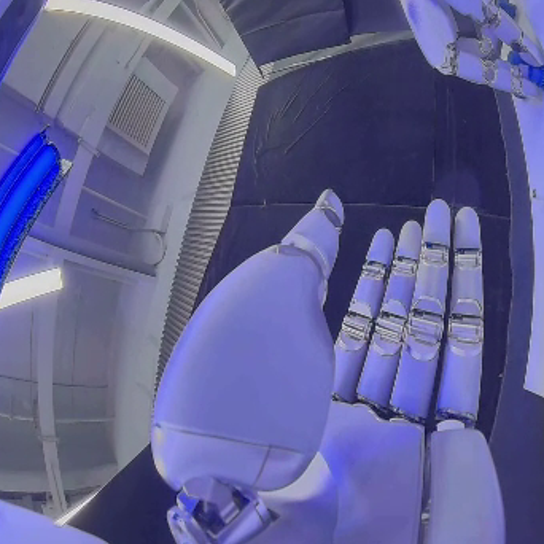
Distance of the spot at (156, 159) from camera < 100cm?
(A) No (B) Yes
(A)
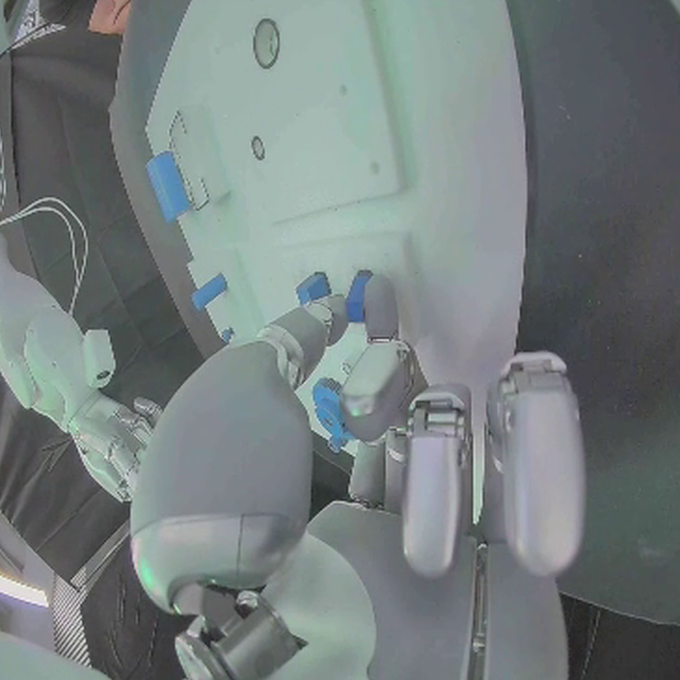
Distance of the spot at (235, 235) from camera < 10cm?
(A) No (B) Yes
(A)
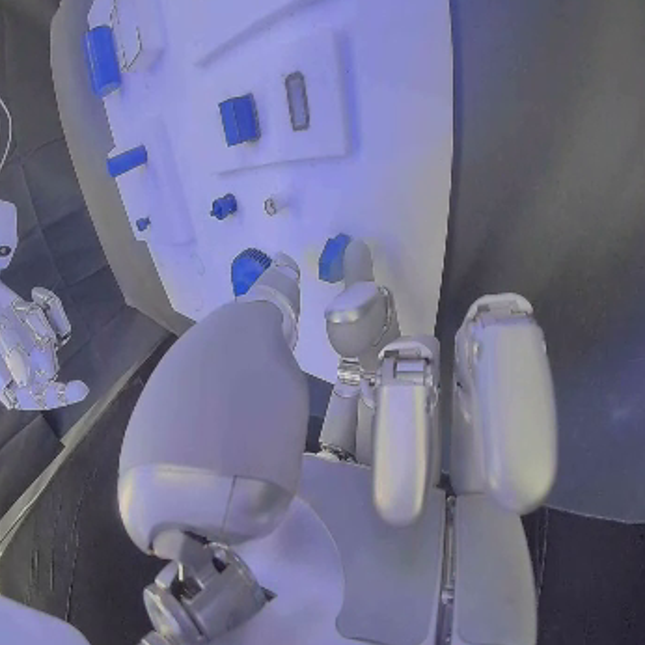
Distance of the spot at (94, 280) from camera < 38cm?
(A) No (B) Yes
(A)
